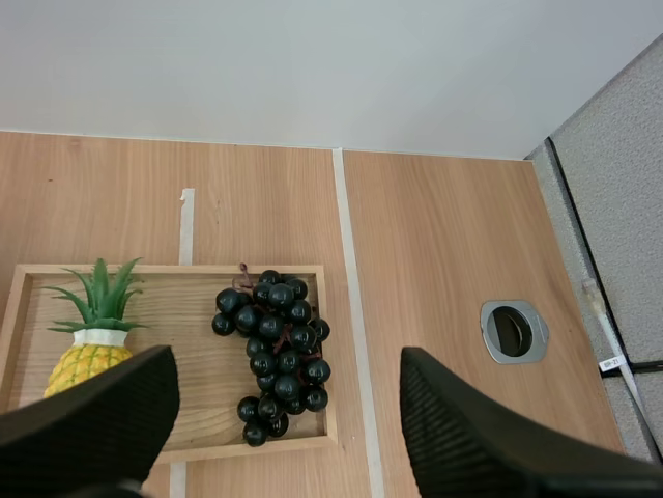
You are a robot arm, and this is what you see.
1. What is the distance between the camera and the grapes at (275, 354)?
32.6 centimetres
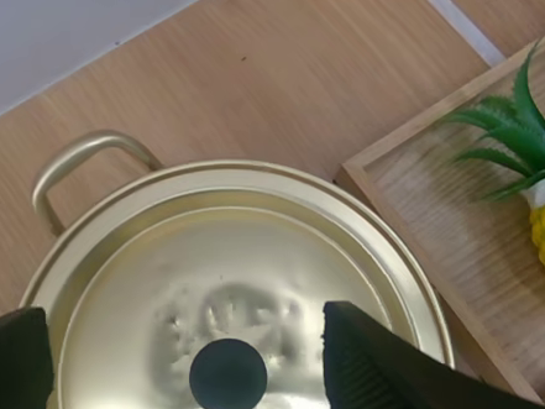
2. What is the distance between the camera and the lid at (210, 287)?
18.7 centimetres
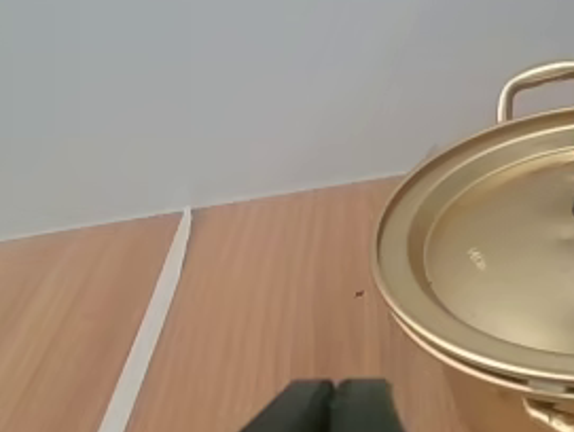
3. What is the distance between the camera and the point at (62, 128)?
51.0 centimetres
